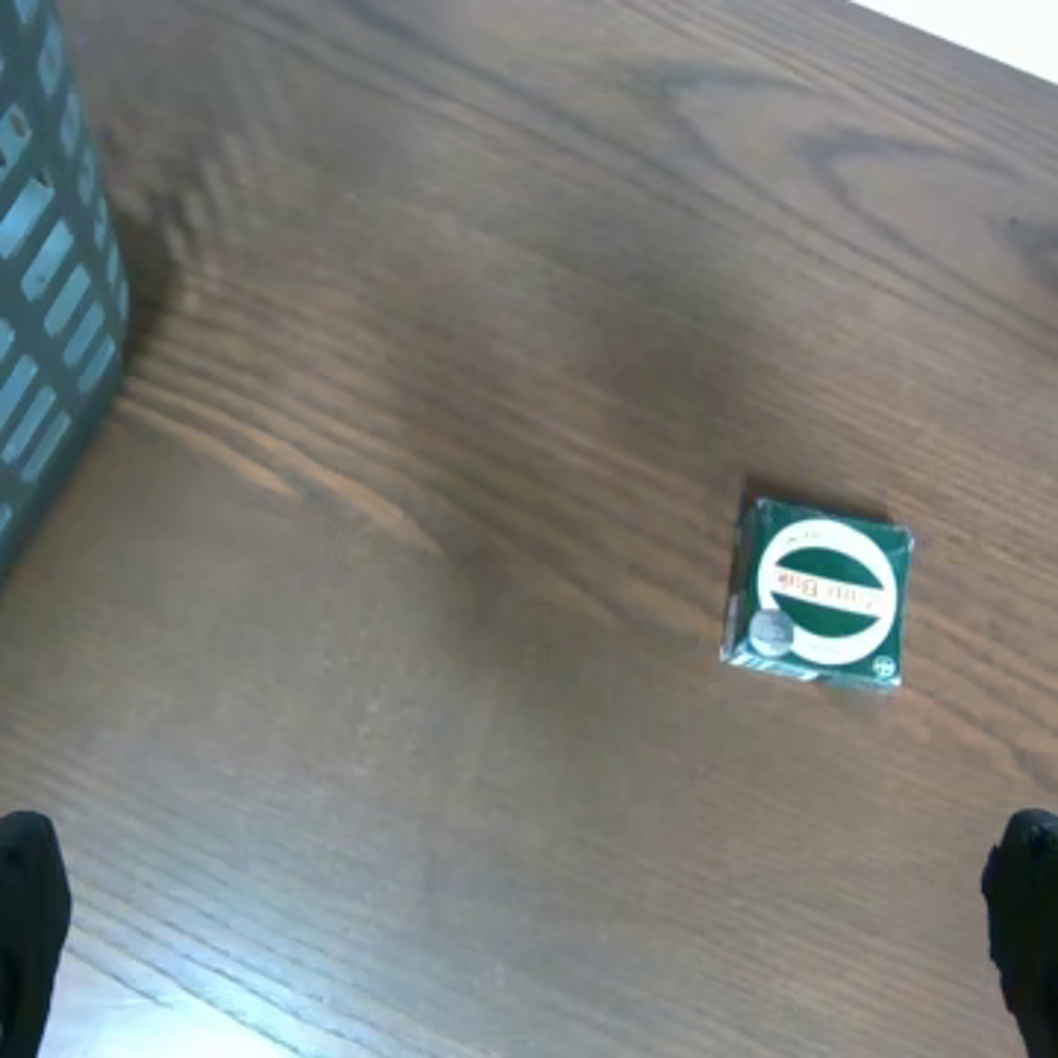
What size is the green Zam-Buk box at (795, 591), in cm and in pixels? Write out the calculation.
Real size ≈ 6.5 cm
Opposite edges: (733, 582), (902, 607)
Apparent size = √((902 - 733)² + (607 - 582)²) = 171 px
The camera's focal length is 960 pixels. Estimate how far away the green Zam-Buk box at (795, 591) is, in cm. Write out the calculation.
Distance = focal length · real size / apparent size = 960 · 6.5 / 171 = 36.5 cm
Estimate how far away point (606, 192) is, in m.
0.436
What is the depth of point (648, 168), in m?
0.443
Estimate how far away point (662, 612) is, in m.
0.383
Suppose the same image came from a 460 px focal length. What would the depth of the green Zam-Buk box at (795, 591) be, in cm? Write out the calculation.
Distance = focal length · real size / apparent size = 460 · 6.5 / 171 = 17.5 cm
